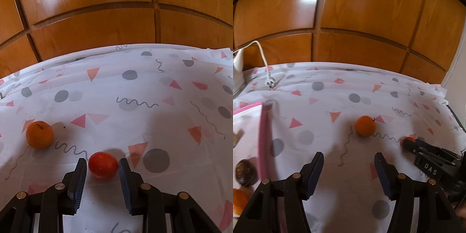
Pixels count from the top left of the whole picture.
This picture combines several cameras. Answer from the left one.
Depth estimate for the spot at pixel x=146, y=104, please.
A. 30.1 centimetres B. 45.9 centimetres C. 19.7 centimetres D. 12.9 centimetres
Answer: C. 19.7 centimetres
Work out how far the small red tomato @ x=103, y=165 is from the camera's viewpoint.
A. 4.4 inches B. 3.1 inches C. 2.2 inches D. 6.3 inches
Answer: A. 4.4 inches
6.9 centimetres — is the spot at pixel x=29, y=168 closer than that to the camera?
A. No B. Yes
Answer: A. No
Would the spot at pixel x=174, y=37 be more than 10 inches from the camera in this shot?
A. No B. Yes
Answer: B. Yes
